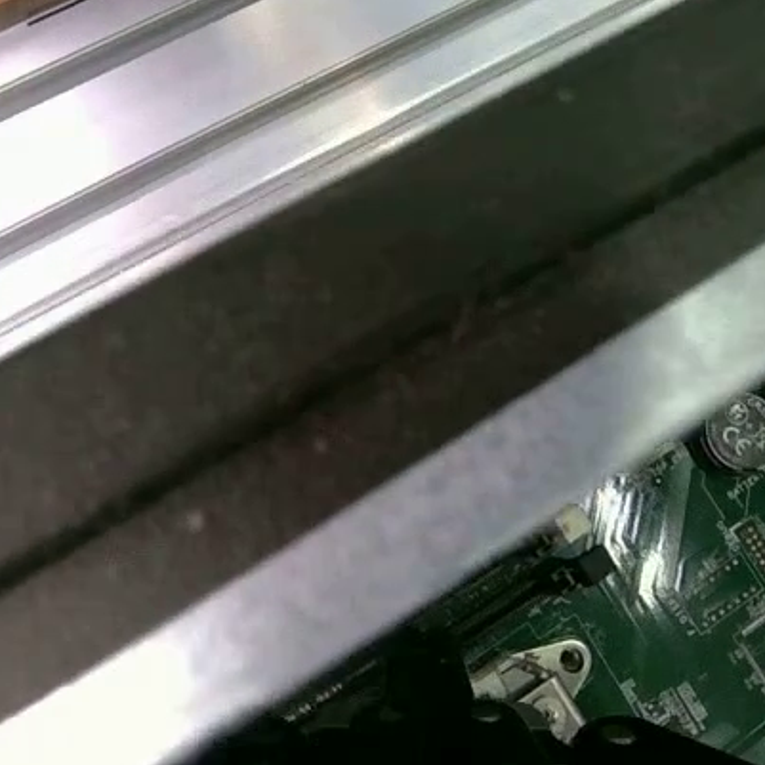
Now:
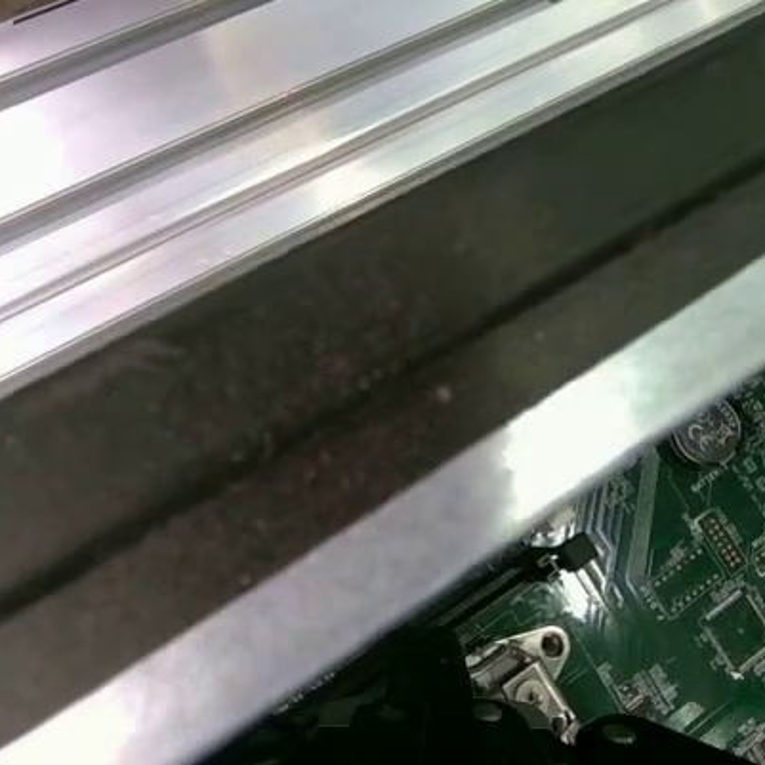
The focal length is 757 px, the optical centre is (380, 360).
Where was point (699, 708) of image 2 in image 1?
[732, 729]
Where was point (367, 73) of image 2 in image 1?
[384, 58]
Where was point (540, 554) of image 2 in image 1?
[555, 566]
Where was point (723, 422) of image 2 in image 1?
[763, 424]
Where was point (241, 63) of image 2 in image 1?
[253, 55]
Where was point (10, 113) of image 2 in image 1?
[24, 117]
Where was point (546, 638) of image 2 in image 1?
[565, 652]
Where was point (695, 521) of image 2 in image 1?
[731, 530]
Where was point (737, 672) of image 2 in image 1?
out of view
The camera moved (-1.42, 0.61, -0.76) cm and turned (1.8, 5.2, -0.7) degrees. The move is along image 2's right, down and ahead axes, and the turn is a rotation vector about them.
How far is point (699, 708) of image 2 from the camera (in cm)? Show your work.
In image 1: (732, 729)
Lens distortion: small
Corrected for the turn = (732, 729) rotated by (-1.8, -5.2, 0.7) degrees = (652, 748)
Disparity in x = 652 - 699 = -47 px
Pixels from centre = 652 - 380 = 272 px
Depth = (focal length * move right - pixels from centre * move ahead) / disparity = (757 * (-1.42) - 272 * (-0.76)) / (-47) = (-1074.94 - (-206.72)) / (-47) = -868.22 / (-47) = 18.5 cm
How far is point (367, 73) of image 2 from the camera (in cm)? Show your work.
In image 1: (384, 58)
Lens distortion: small
Corrected for the turn = (384, 58) rotated by (-1.8, -5.2, 0.7) degrees = (319, 84)
Disparity in x = 319 - 367 = -48 px
Pixels from centre = 319 - 380 = -61 px
Depth = (focal length * move right - pixels from centre * move ahead) / disparity = (757 * (-1.42) - (-61) * (-0.76)) / (-48) = (-1074.94 - 46.36) / (-48) = -1121.3 / (-48) = 23.4 cm
